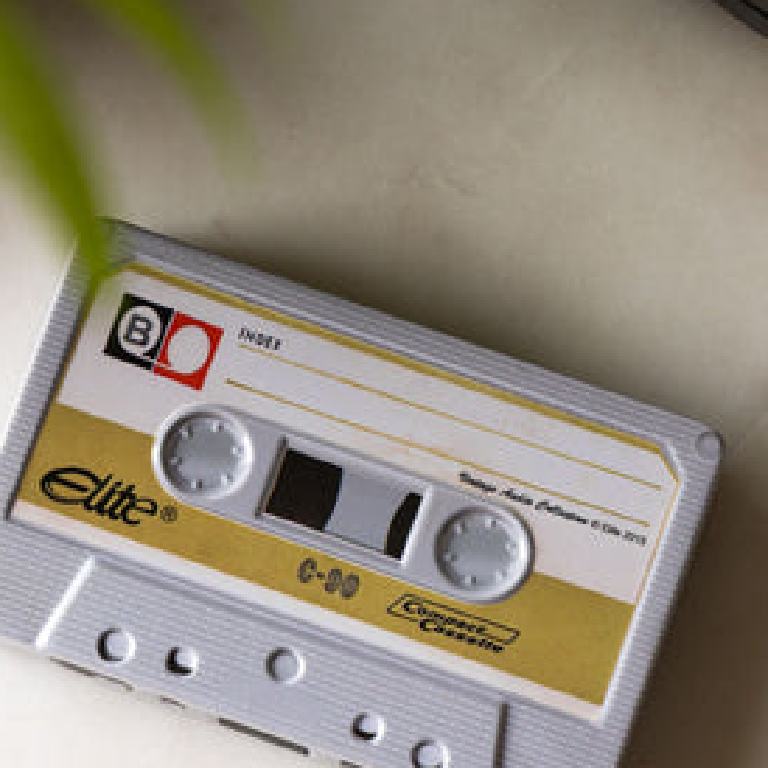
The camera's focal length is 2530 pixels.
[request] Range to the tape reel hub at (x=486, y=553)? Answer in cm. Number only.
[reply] 36.9
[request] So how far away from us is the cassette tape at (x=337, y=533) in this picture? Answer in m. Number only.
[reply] 0.370
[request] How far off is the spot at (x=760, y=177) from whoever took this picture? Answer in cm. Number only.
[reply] 38.5
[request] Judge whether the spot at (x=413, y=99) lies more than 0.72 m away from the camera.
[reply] Nope
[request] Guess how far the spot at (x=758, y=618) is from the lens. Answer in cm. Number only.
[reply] 37.8
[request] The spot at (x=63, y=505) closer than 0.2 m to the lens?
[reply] Nope
